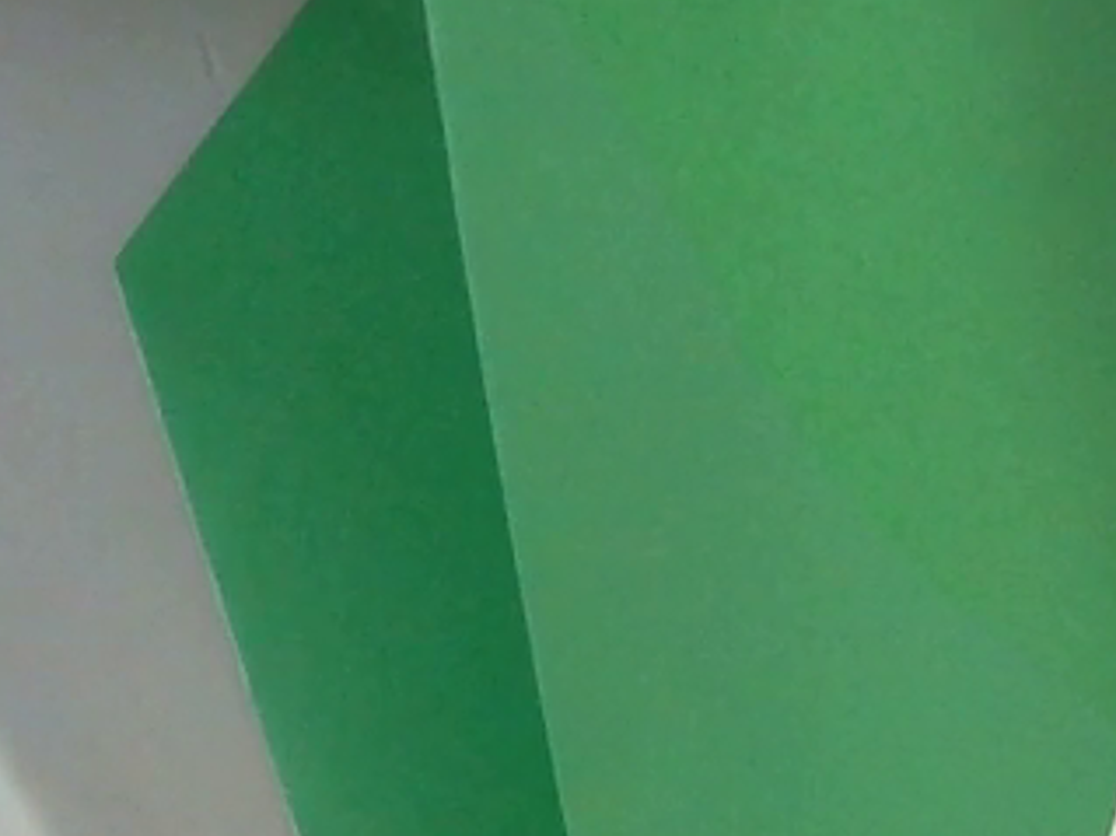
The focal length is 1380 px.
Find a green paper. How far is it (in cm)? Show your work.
Position in the image: (292, 274)
Endpoints: (200, 530), (493, 478)
Size in pixels = √((493 − 200)² + (530 − 478)²) = 298 px
True size ≈ 2.5 cm
Distance from the camera = focal length × true size / size in pixels = 1380 × 2.5 / 298 = 11.6 cm
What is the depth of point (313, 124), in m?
0.13
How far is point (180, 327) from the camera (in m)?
0.12
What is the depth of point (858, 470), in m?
0.12
